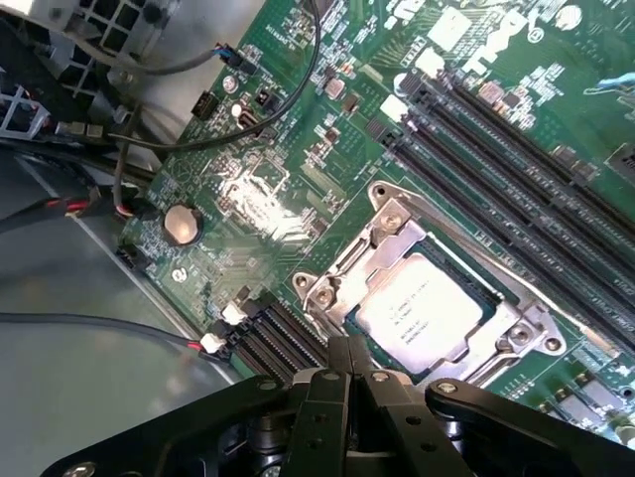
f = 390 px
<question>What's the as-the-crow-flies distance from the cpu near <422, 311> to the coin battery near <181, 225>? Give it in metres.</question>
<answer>approximately 0.125 m</answer>
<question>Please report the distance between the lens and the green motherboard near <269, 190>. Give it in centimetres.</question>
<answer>approximately 18.7 cm</answer>
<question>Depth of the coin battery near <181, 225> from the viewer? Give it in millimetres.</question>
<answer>approximately 200 mm</answer>
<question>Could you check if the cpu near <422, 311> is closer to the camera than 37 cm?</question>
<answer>yes</answer>
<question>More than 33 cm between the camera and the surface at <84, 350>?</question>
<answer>no</answer>
